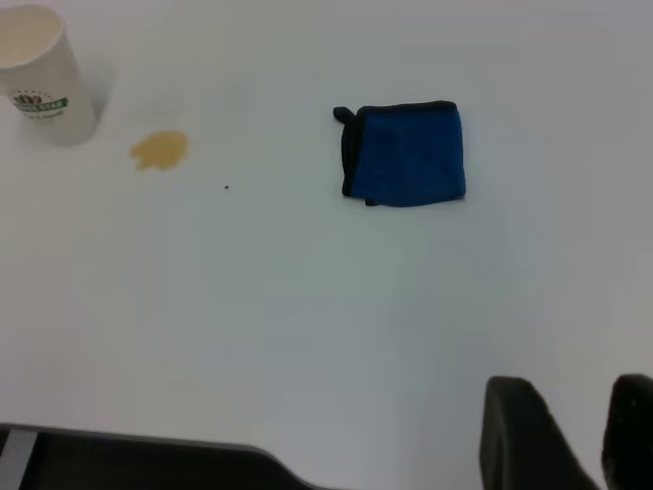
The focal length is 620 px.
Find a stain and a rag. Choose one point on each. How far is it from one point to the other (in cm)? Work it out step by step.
Stain: pixel (161, 151), depth ≈ 62.2 cm
Rag: pixel (405, 153), depth ≈ 58.7 cm
Offset in the image plane ≈ 23.9 cm
Depth offset = 62.2 - 58.7 = 3.5 cm
Total distance = sqrt(offset in the image plane^2 + depth offset^2) = sqrt(23.9^2 + 3.5^2) = 24.2 cm
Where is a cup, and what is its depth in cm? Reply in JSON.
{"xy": [40, 76], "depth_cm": 54.4}
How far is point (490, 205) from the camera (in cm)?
56.6
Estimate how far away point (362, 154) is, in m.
0.591
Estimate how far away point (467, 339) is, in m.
0.506
